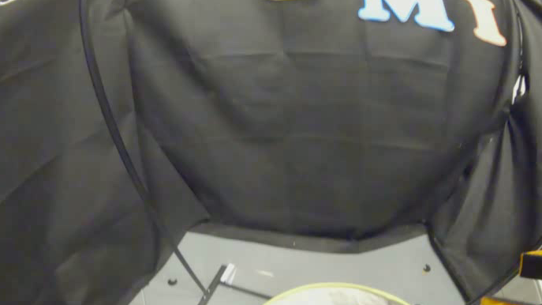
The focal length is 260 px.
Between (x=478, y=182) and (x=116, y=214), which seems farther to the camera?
(x=116, y=214)

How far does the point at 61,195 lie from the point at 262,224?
3.191 feet

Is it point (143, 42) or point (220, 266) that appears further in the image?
point (220, 266)

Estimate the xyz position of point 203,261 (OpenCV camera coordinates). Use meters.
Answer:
(-0.350, 0.624, 1.146)

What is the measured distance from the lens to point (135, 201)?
96.9 cm

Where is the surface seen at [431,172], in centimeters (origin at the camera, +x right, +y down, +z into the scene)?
(67.0, 6.4, 89.9)

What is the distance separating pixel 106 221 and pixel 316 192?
915 mm

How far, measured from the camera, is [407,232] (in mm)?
1143

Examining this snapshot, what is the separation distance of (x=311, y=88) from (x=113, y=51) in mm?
805

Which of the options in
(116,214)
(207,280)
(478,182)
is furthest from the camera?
(207,280)

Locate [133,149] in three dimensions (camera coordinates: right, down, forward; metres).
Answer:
(-0.590, -0.037, 0.982)

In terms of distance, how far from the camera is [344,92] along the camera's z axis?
850mm

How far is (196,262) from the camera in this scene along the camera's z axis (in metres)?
1.14

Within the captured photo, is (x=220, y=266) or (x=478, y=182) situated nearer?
(x=478, y=182)

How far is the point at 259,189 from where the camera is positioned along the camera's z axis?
1.14 m

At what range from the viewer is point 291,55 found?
0.84 metres

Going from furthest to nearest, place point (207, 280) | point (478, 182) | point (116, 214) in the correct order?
point (207, 280) → point (116, 214) → point (478, 182)

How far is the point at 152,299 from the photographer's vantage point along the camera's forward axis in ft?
3.05

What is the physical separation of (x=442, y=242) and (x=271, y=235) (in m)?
0.88

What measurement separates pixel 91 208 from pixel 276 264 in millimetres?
891

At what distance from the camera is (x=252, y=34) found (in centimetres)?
81.2

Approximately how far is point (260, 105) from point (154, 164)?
0.58 meters

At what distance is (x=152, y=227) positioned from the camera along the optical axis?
41.72 inches
